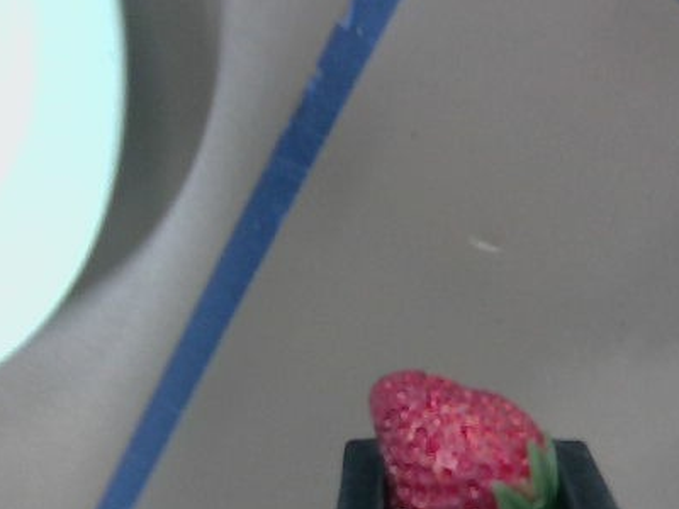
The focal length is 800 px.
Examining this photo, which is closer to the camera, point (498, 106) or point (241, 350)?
point (498, 106)

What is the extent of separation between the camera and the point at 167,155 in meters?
0.198

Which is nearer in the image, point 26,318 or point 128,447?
point 26,318

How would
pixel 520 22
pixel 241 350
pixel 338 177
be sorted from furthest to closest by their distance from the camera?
pixel 241 350 → pixel 338 177 → pixel 520 22

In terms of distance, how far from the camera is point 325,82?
18.6cm

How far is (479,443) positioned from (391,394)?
0.069ft

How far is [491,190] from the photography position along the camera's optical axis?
188 millimetres

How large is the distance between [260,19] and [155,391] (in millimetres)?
106

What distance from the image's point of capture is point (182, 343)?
8.58 inches

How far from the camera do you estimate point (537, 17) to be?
0.566 ft

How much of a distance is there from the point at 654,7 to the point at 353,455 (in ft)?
0.371

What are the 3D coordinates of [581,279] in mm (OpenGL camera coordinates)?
(60, -6, -192)

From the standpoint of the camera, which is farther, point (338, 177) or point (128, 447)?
point (128, 447)

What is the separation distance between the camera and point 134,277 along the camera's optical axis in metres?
0.213

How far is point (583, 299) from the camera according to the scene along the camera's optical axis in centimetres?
19.4

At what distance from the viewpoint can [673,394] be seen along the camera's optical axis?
199 millimetres

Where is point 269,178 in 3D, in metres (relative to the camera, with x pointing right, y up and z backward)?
(-0.017, 0.018, -0.197)

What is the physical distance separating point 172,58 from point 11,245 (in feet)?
0.196

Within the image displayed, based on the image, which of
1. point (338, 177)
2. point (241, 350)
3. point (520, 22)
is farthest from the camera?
point (241, 350)

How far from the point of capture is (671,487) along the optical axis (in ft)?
0.686

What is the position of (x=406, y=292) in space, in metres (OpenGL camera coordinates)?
(0.017, -0.010, -0.202)

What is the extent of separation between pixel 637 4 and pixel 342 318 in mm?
102
